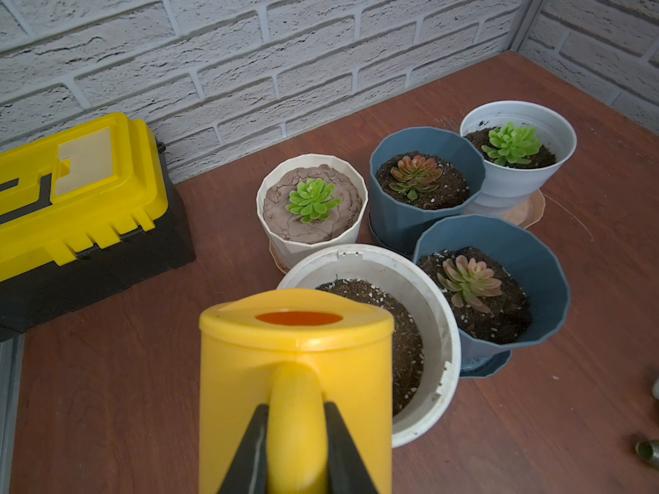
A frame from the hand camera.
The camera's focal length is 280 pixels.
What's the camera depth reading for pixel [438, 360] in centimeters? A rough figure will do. 25 cm.
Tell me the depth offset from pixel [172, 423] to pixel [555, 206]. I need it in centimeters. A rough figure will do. 16 cm.
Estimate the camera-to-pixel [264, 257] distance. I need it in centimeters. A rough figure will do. 45 cm.
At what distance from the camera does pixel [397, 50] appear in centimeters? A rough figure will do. 60 cm.
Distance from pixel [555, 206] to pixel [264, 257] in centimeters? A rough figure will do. 47 cm.
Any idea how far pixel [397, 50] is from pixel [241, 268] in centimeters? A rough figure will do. 53 cm.
